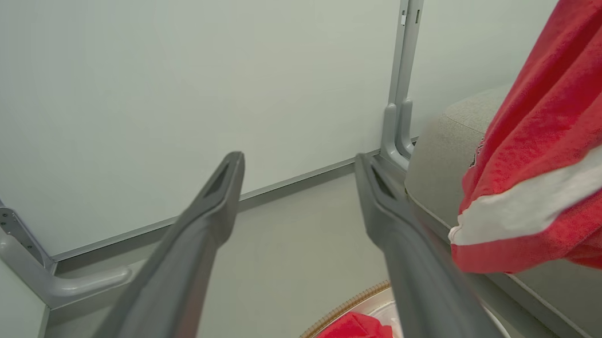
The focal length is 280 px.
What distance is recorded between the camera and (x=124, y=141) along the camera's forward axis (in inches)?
20.16

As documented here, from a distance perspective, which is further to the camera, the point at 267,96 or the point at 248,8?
the point at 267,96

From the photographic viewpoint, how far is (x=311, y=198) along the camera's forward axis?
0.800m

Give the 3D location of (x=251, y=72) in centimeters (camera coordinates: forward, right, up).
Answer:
(56.2, -10.2, 20.1)

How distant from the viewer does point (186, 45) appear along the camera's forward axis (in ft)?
1.564

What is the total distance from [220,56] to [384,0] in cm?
40.2

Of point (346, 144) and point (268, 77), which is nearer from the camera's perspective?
point (268, 77)

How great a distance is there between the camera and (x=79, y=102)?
44.4cm

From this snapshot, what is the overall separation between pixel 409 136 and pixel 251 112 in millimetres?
510

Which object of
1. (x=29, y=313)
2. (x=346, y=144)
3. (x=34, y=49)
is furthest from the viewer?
(x=346, y=144)

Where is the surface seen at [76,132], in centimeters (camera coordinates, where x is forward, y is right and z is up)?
(46.5, -39.5, 6.3)

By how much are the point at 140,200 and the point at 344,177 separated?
1.822 feet

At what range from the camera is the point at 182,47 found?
0.475m

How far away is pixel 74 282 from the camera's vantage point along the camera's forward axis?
19.38 inches

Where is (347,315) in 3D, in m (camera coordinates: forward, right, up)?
(0.413, 0.065, -0.208)

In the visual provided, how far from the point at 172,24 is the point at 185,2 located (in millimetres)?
45

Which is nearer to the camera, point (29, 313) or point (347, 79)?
point (29, 313)

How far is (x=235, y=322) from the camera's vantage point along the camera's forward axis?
538 millimetres

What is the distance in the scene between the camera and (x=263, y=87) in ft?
1.940

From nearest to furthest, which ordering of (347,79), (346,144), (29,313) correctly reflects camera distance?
(29,313)
(347,79)
(346,144)

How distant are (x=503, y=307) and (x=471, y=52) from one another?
697mm

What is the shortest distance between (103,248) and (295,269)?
0.444 metres

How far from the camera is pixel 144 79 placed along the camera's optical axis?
1.549 ft
